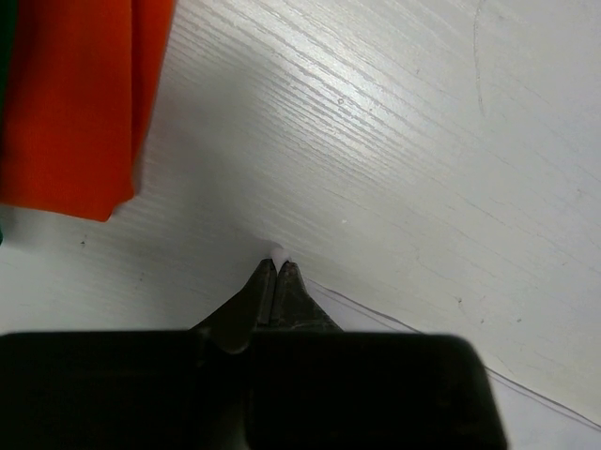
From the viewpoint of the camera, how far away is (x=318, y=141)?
0.136m

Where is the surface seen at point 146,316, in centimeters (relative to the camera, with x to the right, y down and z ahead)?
(-6.1, 3.6, 15.2)

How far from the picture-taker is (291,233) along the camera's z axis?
0.484 feet

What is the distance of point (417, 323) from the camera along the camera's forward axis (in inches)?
6.79

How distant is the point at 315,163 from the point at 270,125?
0.022 metres

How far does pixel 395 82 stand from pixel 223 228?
0.083 meters

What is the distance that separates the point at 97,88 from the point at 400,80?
0.325 feet

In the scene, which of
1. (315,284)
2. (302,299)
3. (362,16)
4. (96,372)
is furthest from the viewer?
(315,284)

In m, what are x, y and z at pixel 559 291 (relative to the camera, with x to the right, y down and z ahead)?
(0.129, 0.030, 0.177)

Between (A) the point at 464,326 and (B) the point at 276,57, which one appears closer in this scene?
(B) the point at 276,57

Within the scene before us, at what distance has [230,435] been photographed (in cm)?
6.1

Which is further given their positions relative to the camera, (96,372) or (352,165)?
(352,165)

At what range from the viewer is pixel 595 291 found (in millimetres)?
180

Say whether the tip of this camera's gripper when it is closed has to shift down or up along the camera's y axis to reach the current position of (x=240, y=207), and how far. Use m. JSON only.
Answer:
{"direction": "up", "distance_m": 0.025}

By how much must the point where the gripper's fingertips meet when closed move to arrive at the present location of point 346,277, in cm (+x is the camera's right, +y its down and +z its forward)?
(2.8, 0.4, 0.9)

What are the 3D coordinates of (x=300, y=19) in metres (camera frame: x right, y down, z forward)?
(0.003, -0.069, 0.121)

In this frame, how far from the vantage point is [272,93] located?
0.420 feet

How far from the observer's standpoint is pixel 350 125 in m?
0.135

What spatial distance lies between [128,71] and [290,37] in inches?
2.09

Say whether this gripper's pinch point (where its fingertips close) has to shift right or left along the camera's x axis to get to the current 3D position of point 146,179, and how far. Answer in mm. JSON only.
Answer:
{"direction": "left", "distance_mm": 47}

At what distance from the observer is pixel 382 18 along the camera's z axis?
12.4 centimetres

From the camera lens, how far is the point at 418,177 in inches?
5.76

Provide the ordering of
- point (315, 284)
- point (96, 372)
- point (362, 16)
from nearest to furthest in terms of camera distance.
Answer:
point (96, 372)
point (362, 16)
point (315, 284)

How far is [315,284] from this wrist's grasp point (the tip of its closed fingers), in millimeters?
18

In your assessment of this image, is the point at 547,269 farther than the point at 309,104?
Yes

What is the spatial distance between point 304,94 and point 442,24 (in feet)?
0.176
